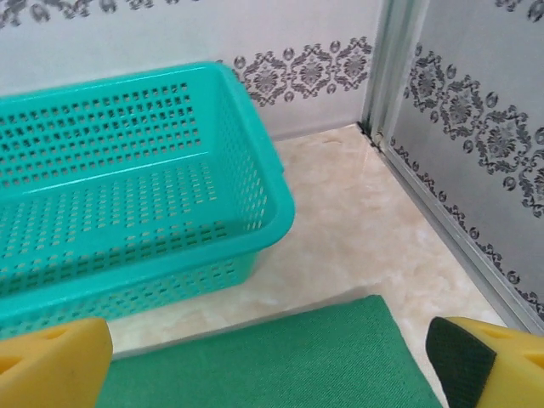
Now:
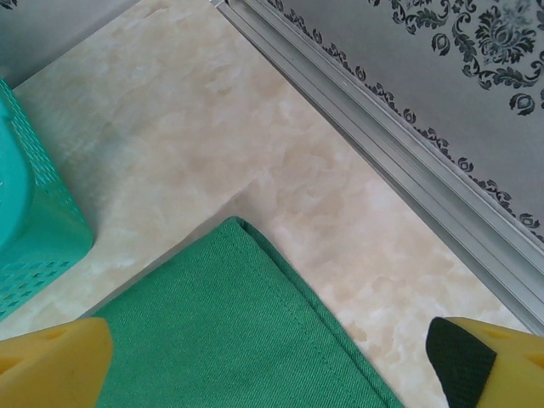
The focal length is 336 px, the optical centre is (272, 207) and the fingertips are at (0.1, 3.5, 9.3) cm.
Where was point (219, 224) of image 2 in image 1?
[364, 297]
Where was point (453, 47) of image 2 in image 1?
out of view
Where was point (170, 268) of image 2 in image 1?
[319, 314]
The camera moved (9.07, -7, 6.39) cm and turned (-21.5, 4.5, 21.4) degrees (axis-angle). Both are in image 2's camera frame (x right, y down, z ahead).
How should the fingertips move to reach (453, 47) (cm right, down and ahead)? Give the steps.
Match in image 1: out of view, so can't triangulate
Depth by eye ≈ 19.8 cm
Right of the camera ≈ 10.9 cm
Down from the camera ≈ -9.6 cm
From the fingertips = (right, down, depth) − fingertips = (10.9, -9.6, 19.8) − (0.1, 3.5, 9.3) = (10.8, -13.1, 10.5) cm
Between the fingers? no
